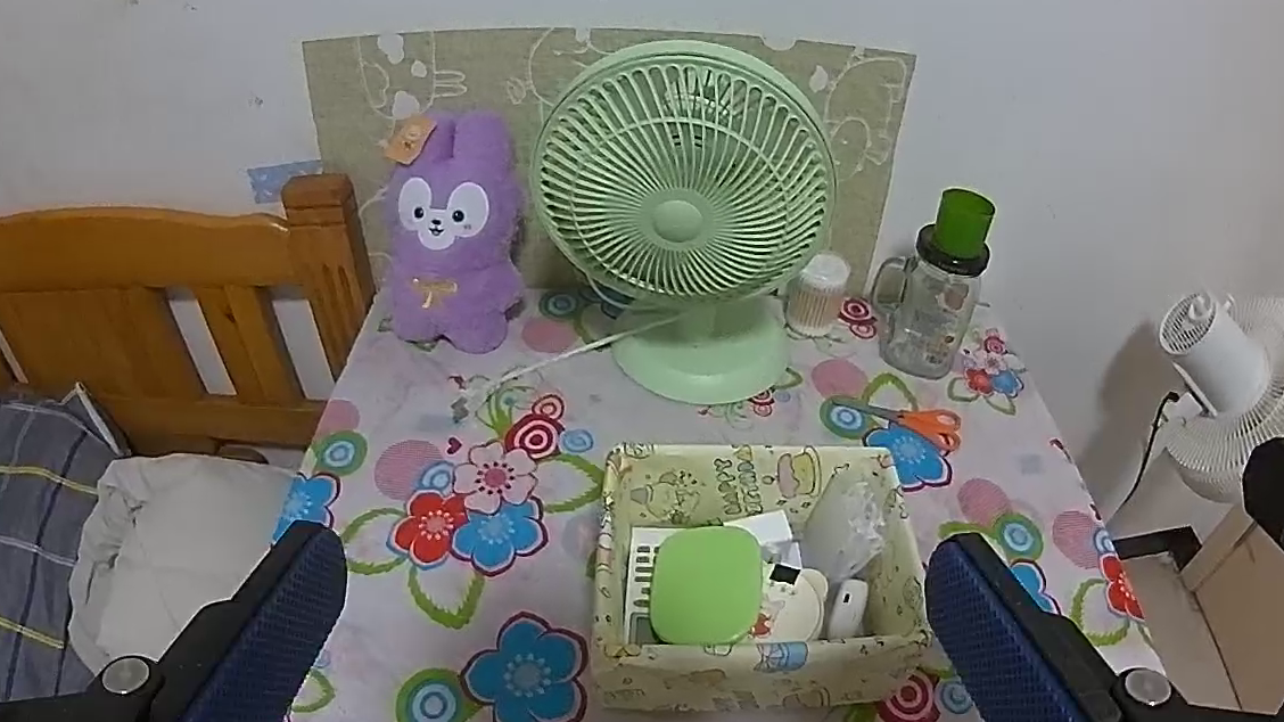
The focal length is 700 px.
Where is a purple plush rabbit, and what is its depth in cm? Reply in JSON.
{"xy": [454, 202], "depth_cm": 62.6}
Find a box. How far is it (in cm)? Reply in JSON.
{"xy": [651, 484], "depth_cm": 48.1}
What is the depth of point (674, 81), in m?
0.425
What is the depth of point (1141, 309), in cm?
80.6
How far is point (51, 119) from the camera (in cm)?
60.5
